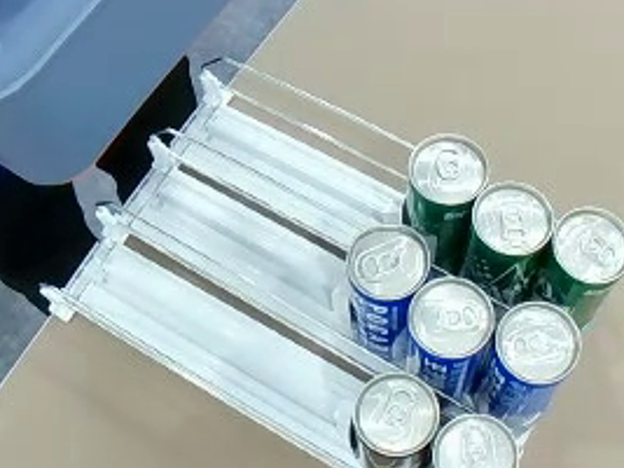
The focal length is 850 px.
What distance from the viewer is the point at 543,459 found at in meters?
0.592

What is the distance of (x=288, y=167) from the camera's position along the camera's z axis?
70.2 centimetres

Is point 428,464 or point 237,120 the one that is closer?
point 428,464

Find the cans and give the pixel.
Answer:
(484, 293)

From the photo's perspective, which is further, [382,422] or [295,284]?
[295,284]

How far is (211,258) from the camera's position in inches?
26.52

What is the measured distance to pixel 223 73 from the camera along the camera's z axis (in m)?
1.855

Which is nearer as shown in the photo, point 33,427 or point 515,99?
point 33,427

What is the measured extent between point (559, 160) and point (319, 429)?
303mm

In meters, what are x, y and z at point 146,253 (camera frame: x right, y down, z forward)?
(-0.137, 0.015, 0.687)

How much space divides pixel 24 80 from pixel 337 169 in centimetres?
36.9

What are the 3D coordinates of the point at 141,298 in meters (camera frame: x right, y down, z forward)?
(-0.137, 0.050, 0.665)

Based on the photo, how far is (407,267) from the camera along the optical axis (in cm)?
51.3

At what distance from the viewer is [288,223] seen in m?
0.683

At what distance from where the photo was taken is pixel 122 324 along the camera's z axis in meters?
0.655

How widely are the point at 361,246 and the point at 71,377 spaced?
280mm

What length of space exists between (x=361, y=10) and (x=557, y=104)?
0.658 feet

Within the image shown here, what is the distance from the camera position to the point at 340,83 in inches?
29.14
